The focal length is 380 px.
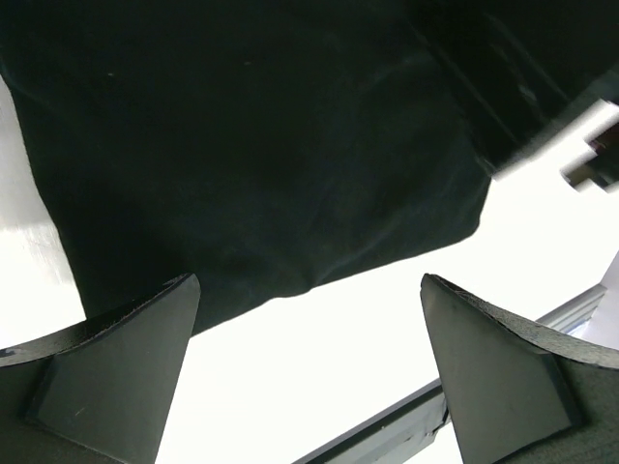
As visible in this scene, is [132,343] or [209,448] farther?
[209,448]

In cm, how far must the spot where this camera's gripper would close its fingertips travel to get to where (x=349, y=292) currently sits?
12.8

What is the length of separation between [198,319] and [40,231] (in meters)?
0.074

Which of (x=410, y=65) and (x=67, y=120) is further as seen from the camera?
(x=410, y=65)

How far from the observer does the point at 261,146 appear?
0.525 feet

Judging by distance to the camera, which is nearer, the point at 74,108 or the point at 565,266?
the point at 74,108

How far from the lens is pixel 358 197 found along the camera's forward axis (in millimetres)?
200

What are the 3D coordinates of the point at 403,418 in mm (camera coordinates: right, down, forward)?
(118, 217, 466)

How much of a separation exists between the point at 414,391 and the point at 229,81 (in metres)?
0.404

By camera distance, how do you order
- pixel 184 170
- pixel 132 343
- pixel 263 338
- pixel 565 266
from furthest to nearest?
pixel 565 266
pixel 263 338
pixel 184 170
pixel 132 343

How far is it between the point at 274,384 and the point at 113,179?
0.674 feet

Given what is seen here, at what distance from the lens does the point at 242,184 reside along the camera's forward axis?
6.36 inches

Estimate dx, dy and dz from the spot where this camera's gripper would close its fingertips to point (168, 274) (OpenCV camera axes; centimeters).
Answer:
(-5.7, -0.3, 1.4)

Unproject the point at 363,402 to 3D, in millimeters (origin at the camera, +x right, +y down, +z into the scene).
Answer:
(57, 163, 386)

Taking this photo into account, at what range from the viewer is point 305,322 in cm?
26.6

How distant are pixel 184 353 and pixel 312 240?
8.5 cm

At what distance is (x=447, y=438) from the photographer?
23.15 inches

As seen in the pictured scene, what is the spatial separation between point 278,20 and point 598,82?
0.343ft

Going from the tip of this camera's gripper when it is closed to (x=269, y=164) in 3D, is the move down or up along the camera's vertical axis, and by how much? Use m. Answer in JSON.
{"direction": "up", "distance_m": 0.050}

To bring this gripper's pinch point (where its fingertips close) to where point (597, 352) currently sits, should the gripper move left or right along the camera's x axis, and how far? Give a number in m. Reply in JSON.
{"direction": "right", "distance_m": 0.060}

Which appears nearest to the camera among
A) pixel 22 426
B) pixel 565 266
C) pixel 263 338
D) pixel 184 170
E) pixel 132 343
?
pixel 22 426

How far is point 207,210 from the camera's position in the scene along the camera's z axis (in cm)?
15.7

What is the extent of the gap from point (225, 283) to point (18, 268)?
0.083 meters

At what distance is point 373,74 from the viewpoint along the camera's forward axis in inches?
6.78

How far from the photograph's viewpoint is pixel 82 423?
0.255 feet

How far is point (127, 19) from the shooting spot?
0.377 ft

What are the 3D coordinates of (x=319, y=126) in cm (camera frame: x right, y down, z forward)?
(0.6, -5.1, 17.0)
